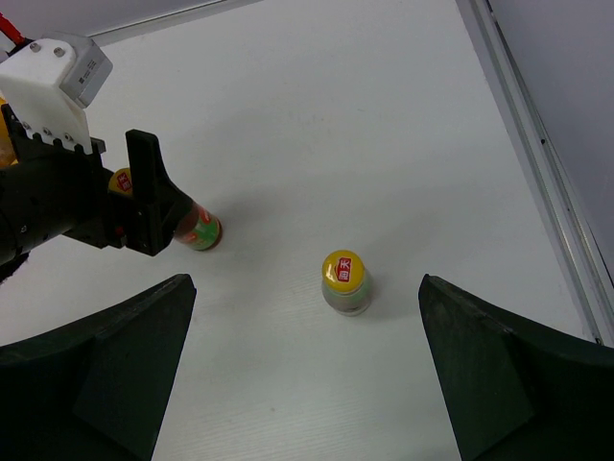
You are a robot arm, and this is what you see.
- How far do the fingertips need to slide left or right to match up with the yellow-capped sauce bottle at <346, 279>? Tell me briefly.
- Around 3.2 cm right.
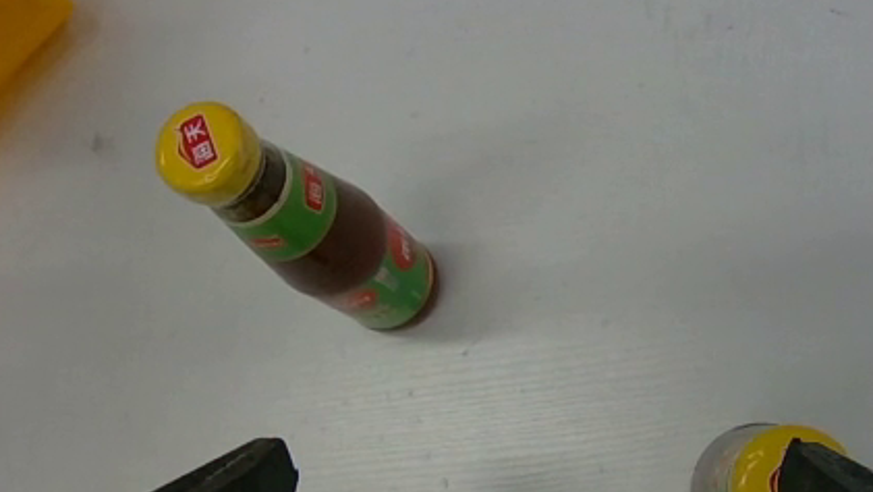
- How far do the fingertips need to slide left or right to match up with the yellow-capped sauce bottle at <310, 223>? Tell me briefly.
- Around 8.4 cm left.
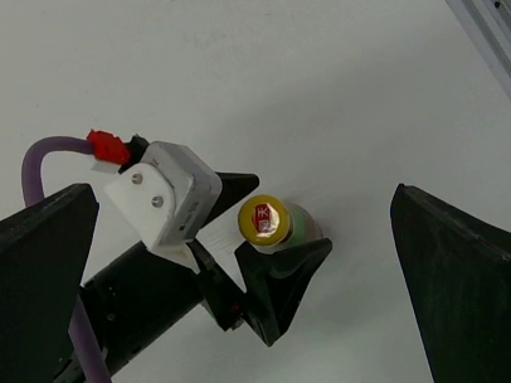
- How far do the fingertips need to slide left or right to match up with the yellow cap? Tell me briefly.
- Around 1.5 cm right.
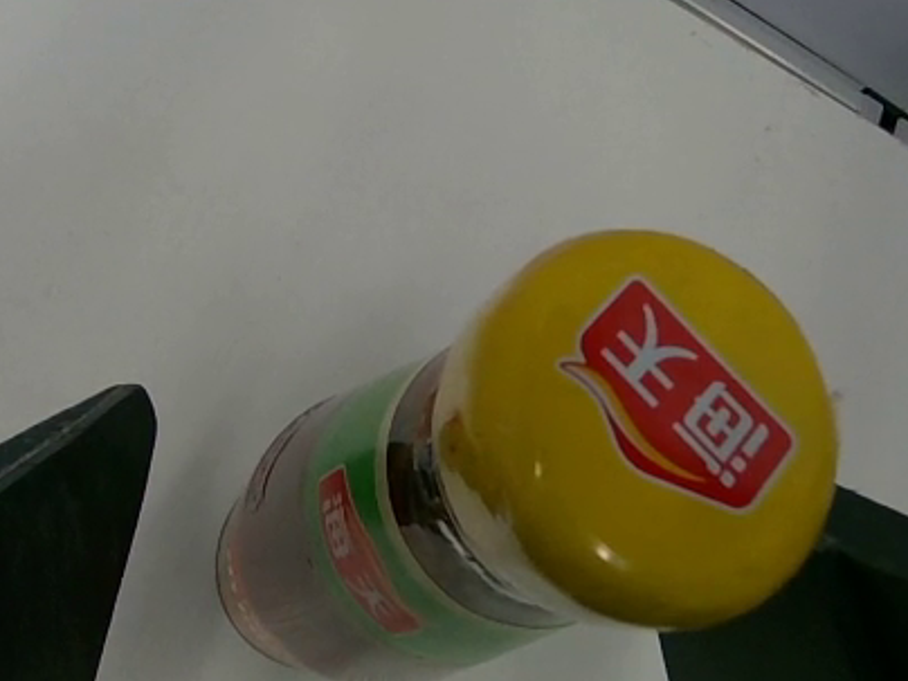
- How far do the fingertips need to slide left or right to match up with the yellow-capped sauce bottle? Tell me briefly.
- Around 2.0 cm right.
